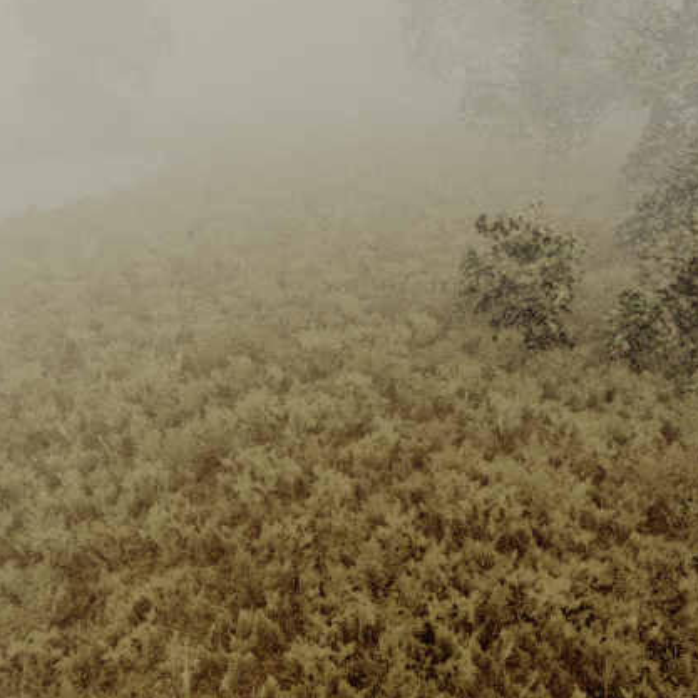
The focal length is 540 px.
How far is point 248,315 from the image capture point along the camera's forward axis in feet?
36.1

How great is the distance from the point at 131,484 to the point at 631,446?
6.27m

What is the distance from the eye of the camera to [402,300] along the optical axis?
35.0 ft

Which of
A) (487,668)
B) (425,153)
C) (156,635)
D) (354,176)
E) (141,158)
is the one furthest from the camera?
(141,158)

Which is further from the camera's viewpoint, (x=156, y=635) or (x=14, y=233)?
(x=14, y=233)

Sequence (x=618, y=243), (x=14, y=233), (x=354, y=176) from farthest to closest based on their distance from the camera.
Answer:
(x=354, y=176), (x=14, y=233), (x=618, y=243)

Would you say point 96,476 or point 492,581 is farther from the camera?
point 96,476

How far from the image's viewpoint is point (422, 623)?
4688 mm

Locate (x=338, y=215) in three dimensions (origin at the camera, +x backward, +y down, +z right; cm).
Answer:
(-1559, -393, -25)

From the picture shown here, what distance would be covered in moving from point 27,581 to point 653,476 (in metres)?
6.83

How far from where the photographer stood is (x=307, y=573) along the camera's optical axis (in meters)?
5.44

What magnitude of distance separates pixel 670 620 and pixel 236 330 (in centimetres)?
745

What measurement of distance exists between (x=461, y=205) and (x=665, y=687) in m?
14.4

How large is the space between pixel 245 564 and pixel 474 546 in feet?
7.59

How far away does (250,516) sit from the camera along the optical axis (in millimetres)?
6462

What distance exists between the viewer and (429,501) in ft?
19.3

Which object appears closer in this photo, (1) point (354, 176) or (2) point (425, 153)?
(1) point (354, 176)

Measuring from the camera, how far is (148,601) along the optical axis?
5.57m

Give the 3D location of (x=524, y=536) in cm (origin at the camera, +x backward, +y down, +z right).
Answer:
(-586, 205, 195)

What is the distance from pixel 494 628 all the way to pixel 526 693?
0.58 m

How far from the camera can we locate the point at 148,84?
33236mm
